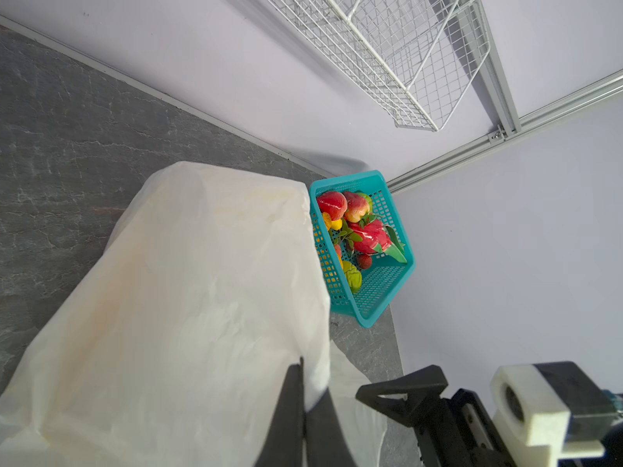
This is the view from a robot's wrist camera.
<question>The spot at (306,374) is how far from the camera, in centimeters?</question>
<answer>Around 8.6 centimeters.</answer>
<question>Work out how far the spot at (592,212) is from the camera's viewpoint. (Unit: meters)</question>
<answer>Depth: 0.599 meters.</answer>
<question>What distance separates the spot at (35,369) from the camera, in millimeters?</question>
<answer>Maybe 219 millimeters.</answer>
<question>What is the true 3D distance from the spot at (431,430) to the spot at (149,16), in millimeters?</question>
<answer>I'd say 547 millimeters.</answer>
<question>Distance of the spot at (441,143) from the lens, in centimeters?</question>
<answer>Its depth is about 72.5 centimeters.</answer>
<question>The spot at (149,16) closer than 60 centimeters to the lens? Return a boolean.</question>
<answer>True</answer>
